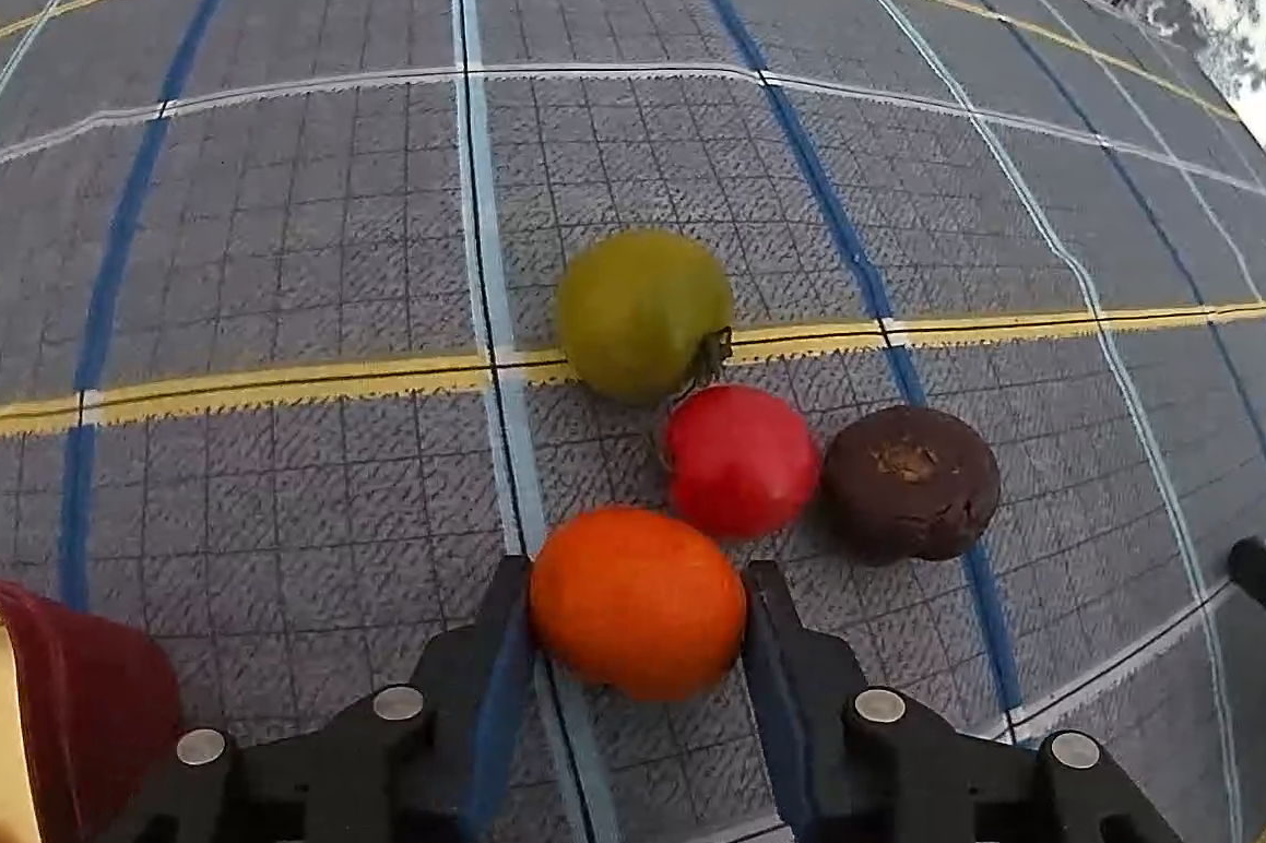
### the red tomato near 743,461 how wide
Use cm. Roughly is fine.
Close to 3 centimeters.

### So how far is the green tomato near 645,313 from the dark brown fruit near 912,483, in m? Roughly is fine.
Estimated: 0.06 meters.

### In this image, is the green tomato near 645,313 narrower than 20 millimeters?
No

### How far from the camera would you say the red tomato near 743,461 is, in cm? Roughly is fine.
12 centimeters, roughly.

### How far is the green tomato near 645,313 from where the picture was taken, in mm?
The green tomato near 645,313 sits about 126 millimeters away.

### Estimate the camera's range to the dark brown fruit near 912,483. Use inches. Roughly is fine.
Around 5 inches.

